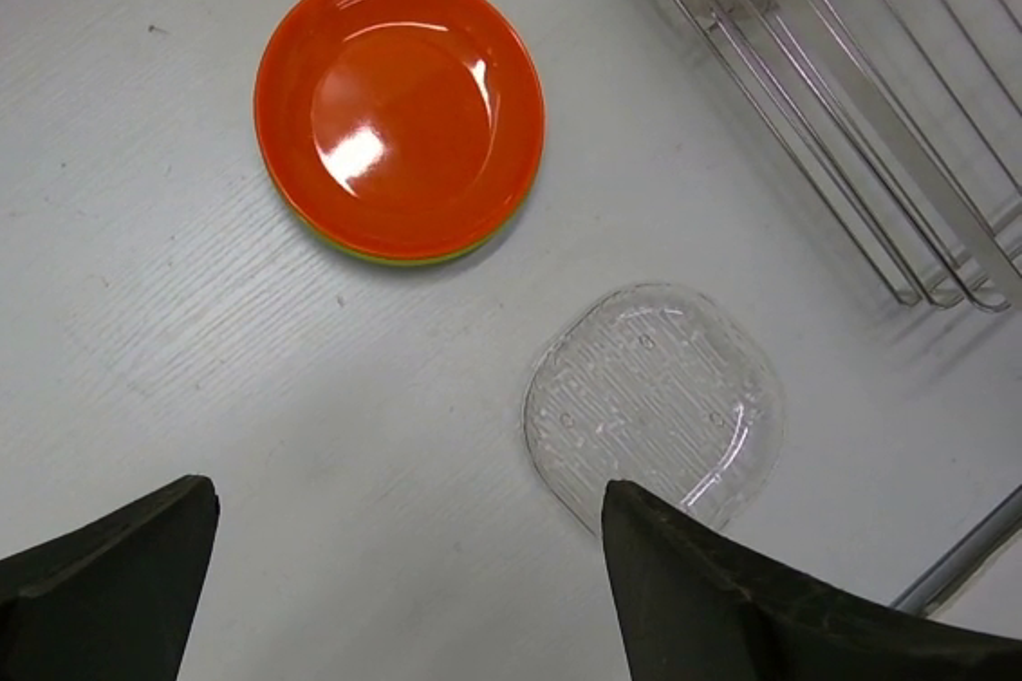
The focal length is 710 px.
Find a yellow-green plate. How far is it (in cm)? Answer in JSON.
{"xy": [408, 259], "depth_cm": 37.1}
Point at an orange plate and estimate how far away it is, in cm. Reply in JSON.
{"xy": [401, 116], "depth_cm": 38.2}
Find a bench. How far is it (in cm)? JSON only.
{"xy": [136, 302], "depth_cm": 38.1}
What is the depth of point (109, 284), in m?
0.379
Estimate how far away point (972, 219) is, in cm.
31.8
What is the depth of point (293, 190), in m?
0.363
